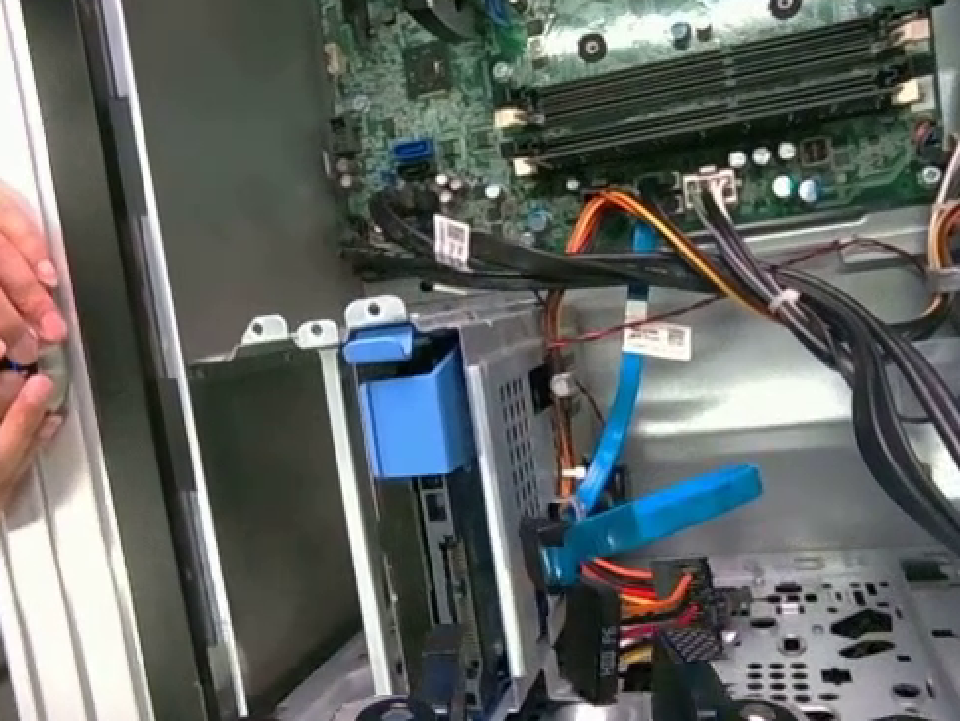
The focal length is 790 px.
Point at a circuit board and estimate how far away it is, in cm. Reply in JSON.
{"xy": [602, 8], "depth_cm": 31.7}
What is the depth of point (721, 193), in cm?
28.7
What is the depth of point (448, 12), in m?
0.286
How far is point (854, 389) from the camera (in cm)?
23.1
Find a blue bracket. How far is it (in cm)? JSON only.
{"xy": [699, 500], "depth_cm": 21.8}
